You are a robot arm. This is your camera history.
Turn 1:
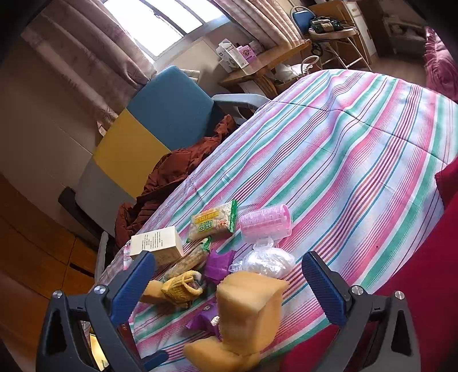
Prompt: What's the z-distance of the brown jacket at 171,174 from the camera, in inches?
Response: About 23.6 in

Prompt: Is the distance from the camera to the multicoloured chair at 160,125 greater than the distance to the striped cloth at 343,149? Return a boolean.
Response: True

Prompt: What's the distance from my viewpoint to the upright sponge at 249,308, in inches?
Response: About 4.8 in

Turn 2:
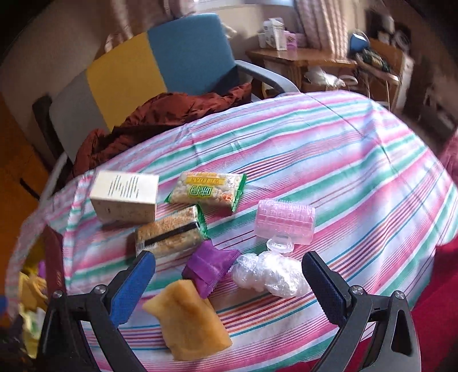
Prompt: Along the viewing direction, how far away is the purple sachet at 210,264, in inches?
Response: About 6.5 in

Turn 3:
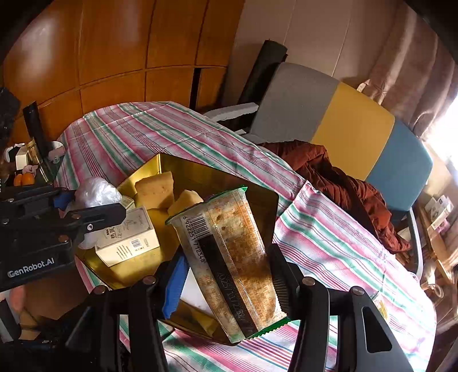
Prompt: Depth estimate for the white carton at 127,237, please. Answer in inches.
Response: About 8.3 in

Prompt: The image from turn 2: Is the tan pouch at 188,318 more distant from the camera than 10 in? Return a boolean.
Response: False

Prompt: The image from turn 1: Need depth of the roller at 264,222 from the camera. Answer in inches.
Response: About 8.7 in

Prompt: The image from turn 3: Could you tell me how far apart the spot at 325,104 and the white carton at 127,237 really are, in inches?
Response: About 40.4 in

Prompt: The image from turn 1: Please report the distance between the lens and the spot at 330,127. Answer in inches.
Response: About 10.5 in

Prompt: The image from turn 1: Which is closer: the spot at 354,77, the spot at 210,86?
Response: The spot at 354,77

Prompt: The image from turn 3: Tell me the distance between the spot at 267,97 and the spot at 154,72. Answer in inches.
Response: About 27.5 in

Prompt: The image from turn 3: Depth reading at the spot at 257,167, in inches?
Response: About 18.6 in

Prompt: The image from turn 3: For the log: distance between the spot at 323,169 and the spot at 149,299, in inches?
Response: About 25.8 in

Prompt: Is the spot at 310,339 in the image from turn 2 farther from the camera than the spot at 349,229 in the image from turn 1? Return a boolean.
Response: False

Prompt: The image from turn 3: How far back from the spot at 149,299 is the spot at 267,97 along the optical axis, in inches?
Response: About 33.6 in

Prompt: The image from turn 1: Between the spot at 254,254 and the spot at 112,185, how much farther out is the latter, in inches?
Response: About 29.0 in

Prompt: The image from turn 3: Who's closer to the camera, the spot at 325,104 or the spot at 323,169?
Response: The spot at 323,169

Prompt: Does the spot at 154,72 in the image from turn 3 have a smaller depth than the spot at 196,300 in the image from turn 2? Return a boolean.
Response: False

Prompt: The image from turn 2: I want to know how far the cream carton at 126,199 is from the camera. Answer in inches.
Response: About 7.9 in

